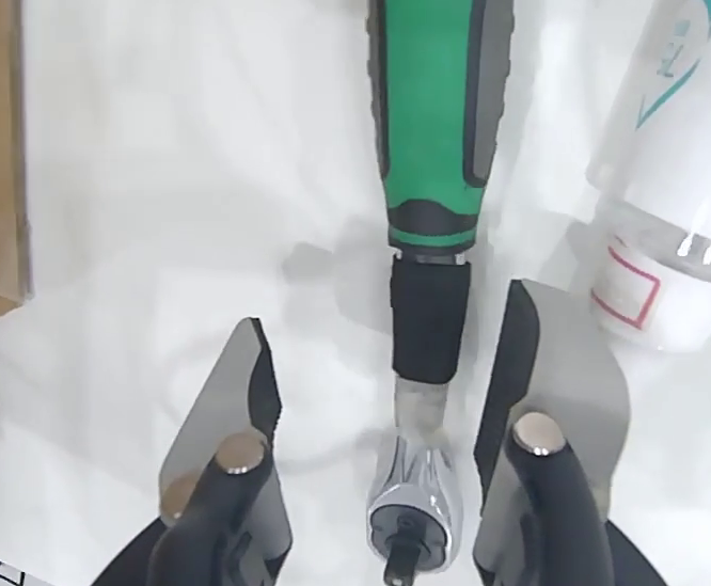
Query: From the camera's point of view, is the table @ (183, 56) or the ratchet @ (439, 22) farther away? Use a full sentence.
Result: Out of the ratchet @ (439, 22) and the table @ (183, 56), the one further from the camera is the table.
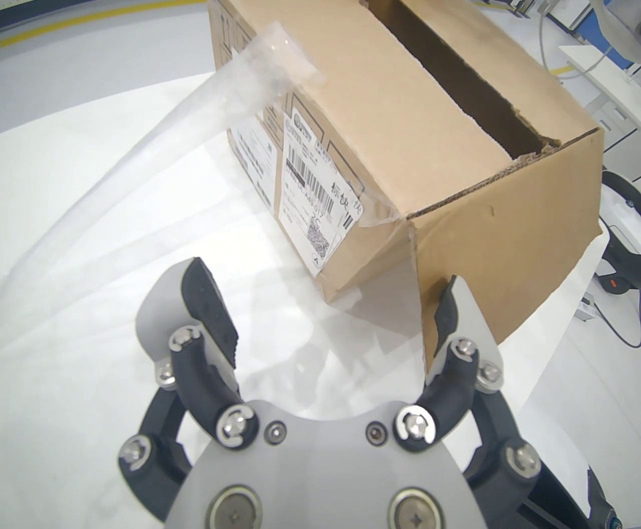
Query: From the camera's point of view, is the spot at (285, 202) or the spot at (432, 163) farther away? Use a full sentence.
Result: Out of the spot at (432, 163) and the spot at (285, 202), the one further from the camera is the spot at (285, 202).
